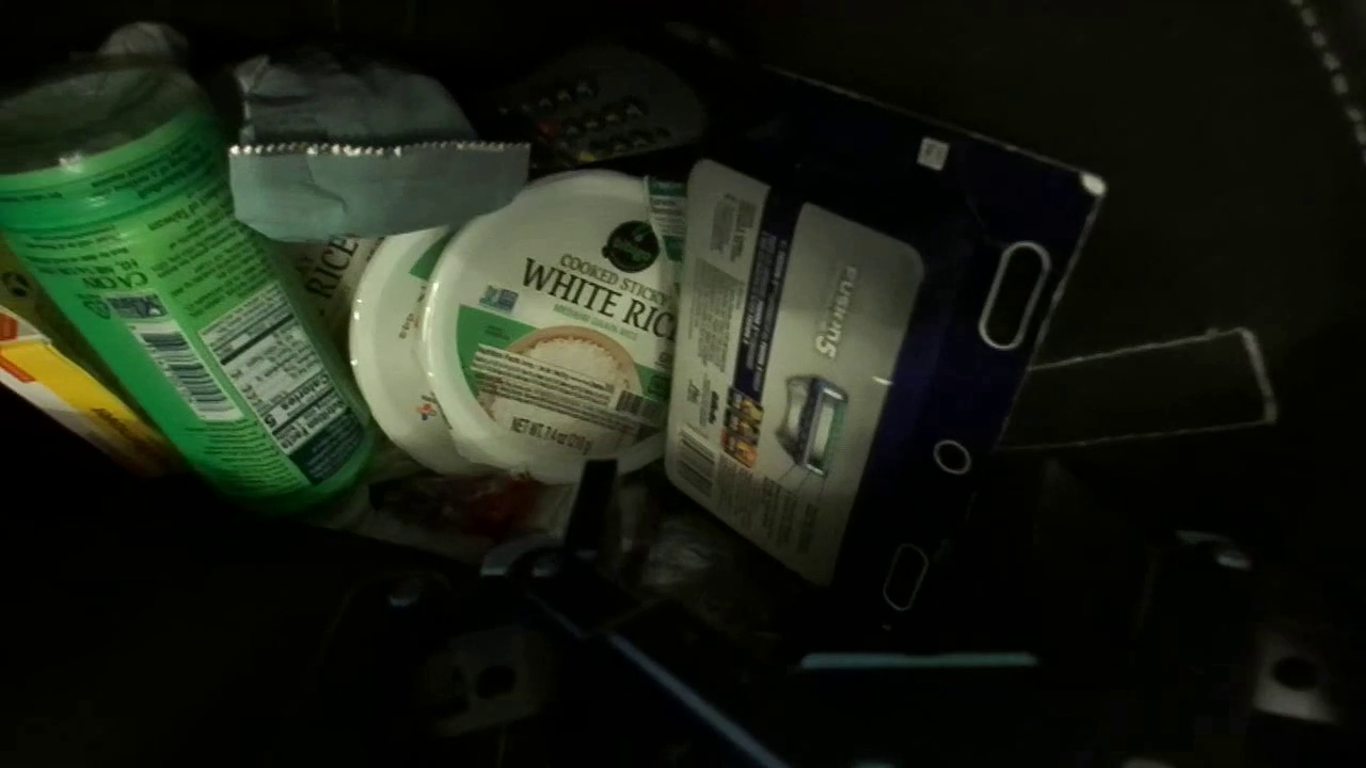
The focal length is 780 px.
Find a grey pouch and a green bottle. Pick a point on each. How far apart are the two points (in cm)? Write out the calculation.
Grey pouch: pixel (358, 158), depth ≈ 23.6 cm
Green bottle: pixel (173, 286), depth ≈ 23.5 cm
Gap across the image ≈ 6.7 cm
Depth gap = 23.6 − 23.5 = 0.1 cm
Total distance = √(gap across the image² + depth gap²) = √(6.7² + 0.1²) = 6.7 cm
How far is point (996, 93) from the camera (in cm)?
19.3
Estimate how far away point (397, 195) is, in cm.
24.9
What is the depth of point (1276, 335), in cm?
16.9
